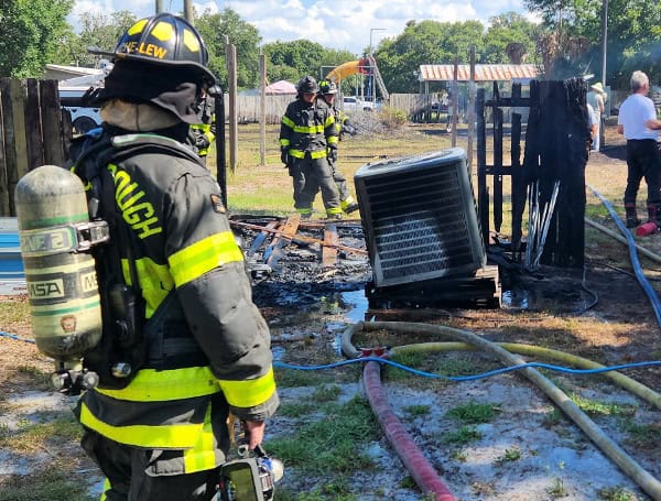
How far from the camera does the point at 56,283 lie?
201 cm

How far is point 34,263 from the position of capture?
202 centimetres

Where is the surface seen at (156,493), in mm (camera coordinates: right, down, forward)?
(-495, 695, 2146)

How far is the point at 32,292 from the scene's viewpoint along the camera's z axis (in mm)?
2039

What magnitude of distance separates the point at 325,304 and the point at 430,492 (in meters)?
3.71

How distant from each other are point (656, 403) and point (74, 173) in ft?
11.1

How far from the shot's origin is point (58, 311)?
6.57ft

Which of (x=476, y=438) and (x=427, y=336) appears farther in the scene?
(x=427, y=336)

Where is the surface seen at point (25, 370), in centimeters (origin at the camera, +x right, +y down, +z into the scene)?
(-211, 83, 522)

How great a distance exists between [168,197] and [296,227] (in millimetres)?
7642

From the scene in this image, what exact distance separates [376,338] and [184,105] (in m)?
3.75

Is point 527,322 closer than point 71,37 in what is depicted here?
Yes

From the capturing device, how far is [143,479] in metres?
2.15

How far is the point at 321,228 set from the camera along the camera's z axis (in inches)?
392

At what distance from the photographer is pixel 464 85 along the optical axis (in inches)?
2068

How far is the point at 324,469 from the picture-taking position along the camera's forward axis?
12.1 ft

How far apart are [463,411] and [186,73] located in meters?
2.74

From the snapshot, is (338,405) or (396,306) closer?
(338,405)

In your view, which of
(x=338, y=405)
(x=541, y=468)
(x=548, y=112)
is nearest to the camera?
(x=541, y=468)

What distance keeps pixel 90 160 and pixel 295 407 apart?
8.51 ft

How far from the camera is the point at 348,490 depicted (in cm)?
350

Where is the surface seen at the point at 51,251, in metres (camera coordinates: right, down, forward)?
(-0.74, 0.00, 1.99)

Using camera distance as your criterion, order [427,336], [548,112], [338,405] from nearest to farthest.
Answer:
[338,405] < [427,336] < [548,112]
